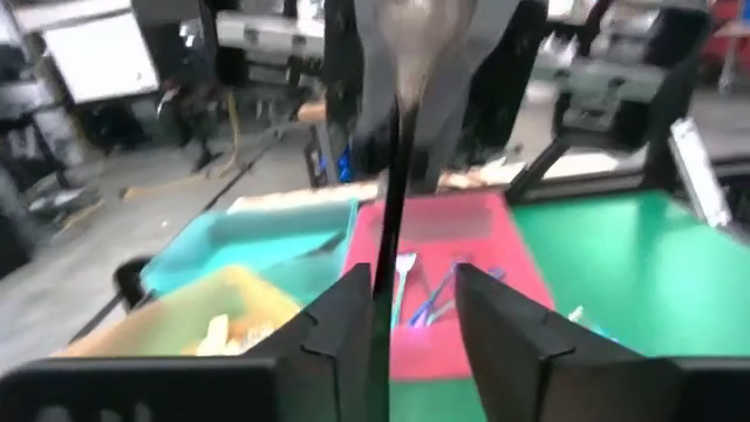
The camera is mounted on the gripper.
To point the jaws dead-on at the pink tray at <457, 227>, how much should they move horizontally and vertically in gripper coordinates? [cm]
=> right: 9.7, down: 14.2
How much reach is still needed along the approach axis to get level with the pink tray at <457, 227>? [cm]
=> 39.3
